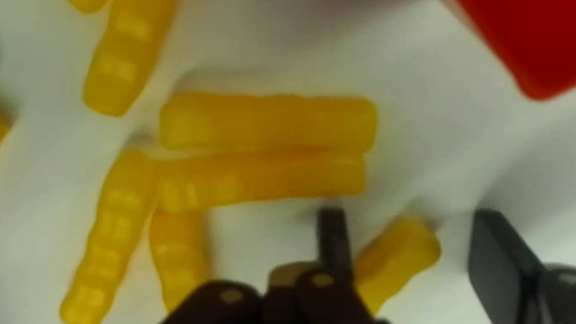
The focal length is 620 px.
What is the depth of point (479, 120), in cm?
16.0
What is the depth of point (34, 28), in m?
0.149
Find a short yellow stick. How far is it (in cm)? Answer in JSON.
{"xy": [396, 261], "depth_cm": 16.7}
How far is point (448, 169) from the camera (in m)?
0.166
